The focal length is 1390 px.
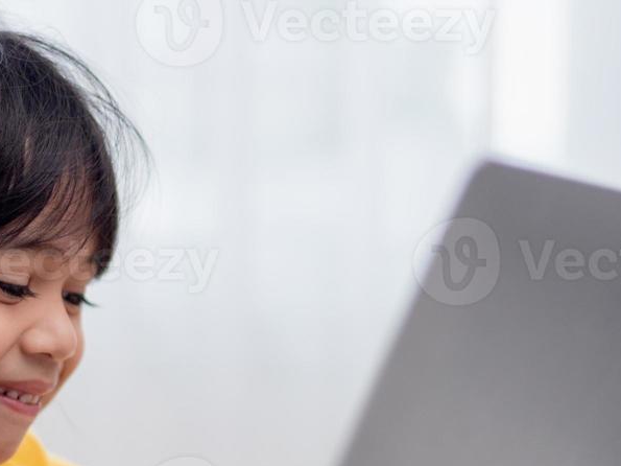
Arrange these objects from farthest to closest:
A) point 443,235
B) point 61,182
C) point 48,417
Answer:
1. point 48,417
2. point 61,182
3. point 443,235

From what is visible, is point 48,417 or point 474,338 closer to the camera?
point 474,338

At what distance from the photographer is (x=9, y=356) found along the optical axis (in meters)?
0.91

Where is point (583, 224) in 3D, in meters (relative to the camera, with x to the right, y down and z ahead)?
(0.11, 0.00, 0.58)

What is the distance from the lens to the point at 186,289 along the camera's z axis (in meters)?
1.67

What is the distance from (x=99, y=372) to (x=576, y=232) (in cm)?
112

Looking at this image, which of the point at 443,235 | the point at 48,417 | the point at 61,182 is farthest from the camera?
the point at 48,417

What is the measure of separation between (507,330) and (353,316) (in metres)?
1.21

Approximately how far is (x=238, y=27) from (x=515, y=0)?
0.43 m

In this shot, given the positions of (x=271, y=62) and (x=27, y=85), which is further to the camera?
(x=271, y=62)

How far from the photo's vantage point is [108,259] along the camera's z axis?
1.02m

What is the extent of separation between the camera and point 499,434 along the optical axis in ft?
1.92

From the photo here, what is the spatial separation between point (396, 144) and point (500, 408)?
1247 millimetres

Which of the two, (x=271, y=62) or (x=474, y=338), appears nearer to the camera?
(x=474, y=338)

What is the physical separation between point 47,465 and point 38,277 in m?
0.25

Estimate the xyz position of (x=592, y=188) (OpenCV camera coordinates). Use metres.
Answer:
(0.11, -0.02, 0.57)

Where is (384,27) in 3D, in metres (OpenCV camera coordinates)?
(0.09, -0.26, 1.82)

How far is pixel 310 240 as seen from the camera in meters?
1.75

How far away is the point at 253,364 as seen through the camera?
5.62 feet

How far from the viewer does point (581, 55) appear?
6.57 feet

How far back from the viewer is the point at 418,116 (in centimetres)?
183

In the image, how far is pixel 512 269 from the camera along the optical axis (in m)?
0.55

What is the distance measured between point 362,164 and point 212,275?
0.83 ft
